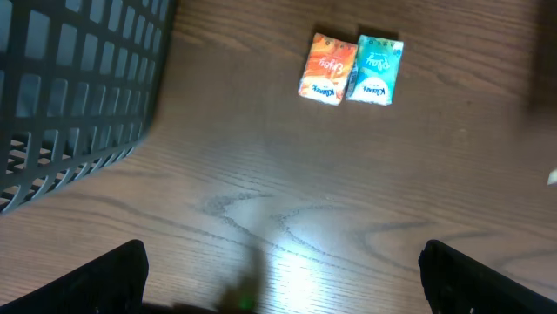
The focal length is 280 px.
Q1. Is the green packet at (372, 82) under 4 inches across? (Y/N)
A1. Y

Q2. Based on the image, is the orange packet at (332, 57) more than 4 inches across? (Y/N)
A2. N

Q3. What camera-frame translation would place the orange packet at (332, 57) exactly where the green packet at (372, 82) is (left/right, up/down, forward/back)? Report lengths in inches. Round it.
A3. right: 2, down: 1, back: 0

